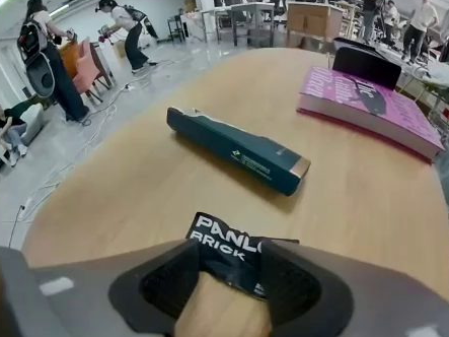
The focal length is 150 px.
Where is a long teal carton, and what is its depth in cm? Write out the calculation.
Pixel: (237, 147)
Edges: (226, 160), (243, 130)
Apparent span = √((243 - 226)² + (160 - 130)²) = 34 px
Real span ≈ 3.3 cm
Depth = focal length · real span / apparent span = 150 · 3.3 / 34 = 14.6 cm
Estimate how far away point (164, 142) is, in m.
0.19
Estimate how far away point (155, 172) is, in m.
0.16
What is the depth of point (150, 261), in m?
0.06
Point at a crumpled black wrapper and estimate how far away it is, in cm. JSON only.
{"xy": [220, 238], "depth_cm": 11.9}
